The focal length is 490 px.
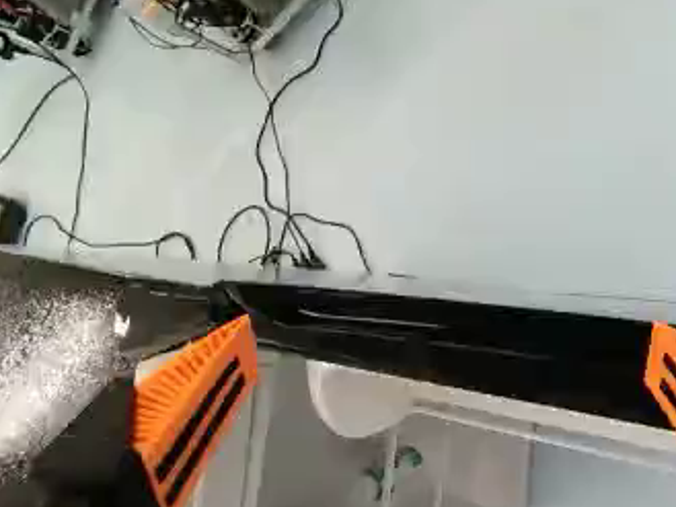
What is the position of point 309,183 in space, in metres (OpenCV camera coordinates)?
(-0.071, -0.193, 1.398)

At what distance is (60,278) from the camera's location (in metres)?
0.443

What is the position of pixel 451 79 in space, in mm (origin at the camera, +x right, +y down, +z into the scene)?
(270, -423, 1142)

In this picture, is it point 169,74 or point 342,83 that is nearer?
point 342,83

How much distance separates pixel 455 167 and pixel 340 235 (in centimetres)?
36.1

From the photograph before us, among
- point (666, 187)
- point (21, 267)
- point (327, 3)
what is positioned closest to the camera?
point (21, 267)

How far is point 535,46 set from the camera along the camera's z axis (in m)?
1.010

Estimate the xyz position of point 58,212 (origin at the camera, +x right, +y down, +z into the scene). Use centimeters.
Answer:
(-105.4, -16.9, 221.3)

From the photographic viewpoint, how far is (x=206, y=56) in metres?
1.749

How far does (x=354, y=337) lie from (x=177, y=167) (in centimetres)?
161.8

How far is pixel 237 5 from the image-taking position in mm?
1414

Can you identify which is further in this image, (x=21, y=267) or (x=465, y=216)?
(x=465, y=216)

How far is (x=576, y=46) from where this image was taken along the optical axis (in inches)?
37.45

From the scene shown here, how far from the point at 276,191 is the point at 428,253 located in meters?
0.534

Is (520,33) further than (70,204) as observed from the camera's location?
No

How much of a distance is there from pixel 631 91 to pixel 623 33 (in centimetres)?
13.0

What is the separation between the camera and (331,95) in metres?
1.377

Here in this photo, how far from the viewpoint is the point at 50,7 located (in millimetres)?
2076

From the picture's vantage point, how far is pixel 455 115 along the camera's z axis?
112.5 cm

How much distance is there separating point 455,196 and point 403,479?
61.8 cm

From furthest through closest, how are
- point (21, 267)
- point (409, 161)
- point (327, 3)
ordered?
point (327, 3), point (409, 161), point (21, 267)

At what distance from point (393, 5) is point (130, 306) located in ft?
3.844

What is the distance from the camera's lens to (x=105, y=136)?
2077 millimetres
